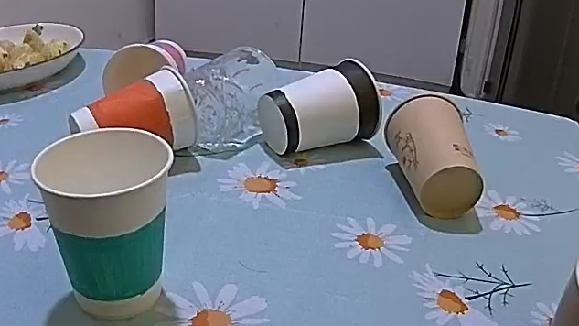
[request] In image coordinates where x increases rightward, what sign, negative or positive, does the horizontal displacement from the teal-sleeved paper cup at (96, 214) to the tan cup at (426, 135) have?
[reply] positive
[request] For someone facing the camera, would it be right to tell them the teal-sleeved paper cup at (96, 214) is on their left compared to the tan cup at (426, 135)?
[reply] no
